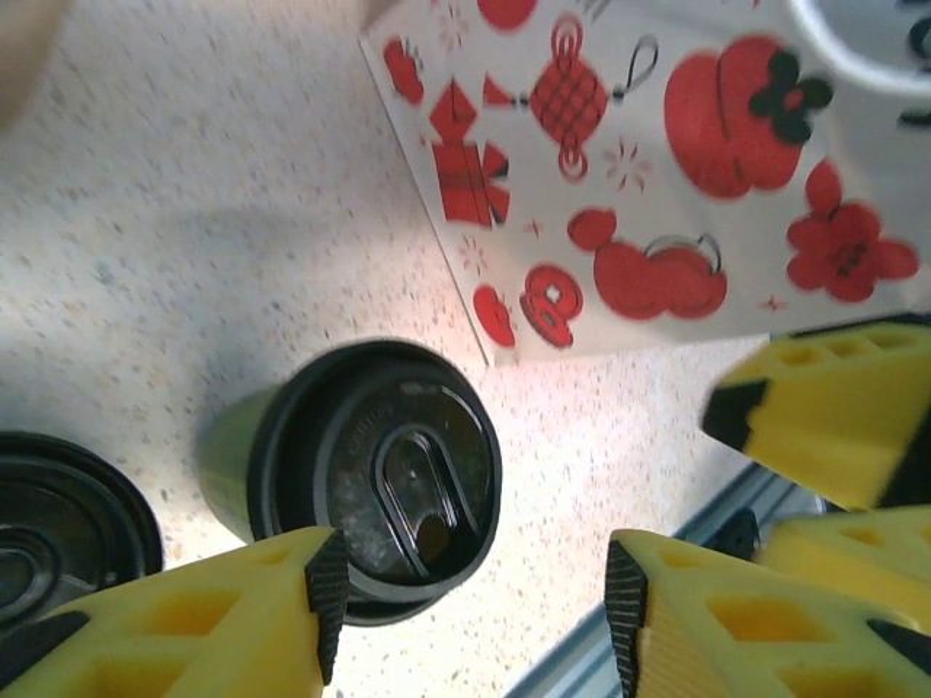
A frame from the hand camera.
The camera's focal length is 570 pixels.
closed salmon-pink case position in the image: Not found.
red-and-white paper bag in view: Yep.
